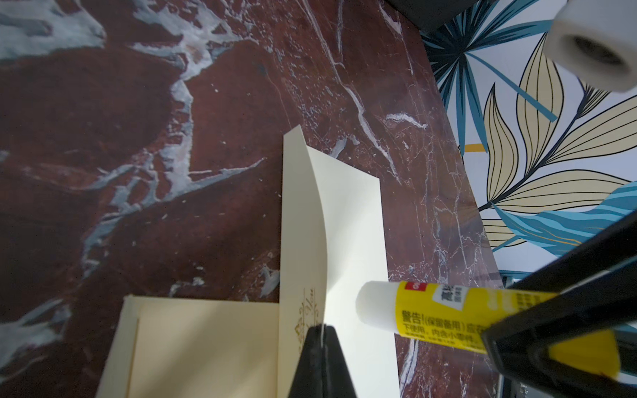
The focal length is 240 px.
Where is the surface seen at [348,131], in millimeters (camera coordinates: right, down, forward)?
(28, -57, 220)

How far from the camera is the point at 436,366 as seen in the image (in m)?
0.237

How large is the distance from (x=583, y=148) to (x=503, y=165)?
11.2 cm

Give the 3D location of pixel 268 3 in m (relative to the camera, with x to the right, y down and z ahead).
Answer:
(-0.038, -0.138, 0.183)

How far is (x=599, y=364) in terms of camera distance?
77 mm

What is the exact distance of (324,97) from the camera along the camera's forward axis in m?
0.206

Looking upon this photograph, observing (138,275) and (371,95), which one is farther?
(371,95)

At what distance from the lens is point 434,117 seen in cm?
40.5

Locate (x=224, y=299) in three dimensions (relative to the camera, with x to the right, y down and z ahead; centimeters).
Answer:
(-4.5, 4.6, 11.7)

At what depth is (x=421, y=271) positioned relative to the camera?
25.9 centimetres

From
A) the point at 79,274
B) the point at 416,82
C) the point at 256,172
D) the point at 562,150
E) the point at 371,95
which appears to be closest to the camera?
the point at 79,274

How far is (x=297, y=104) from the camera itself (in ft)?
0.598

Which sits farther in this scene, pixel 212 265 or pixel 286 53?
pixel 286 53

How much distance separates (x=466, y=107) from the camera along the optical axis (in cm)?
49.7

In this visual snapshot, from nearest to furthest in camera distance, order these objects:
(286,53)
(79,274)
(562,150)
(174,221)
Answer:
1. (79,274)
2. (174,221)
3. (286,53)
4. (562,150)

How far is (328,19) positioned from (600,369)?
0.281 meters

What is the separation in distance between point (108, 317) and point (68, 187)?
4.7 centimetres

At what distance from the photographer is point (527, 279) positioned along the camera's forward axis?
0.105 metres

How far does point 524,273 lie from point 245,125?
25.63 inches

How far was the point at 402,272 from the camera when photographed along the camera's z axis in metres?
0.232

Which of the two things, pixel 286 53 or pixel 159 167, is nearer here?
pixel 159 167

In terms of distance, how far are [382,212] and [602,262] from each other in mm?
148

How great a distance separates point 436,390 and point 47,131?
0.317 metres
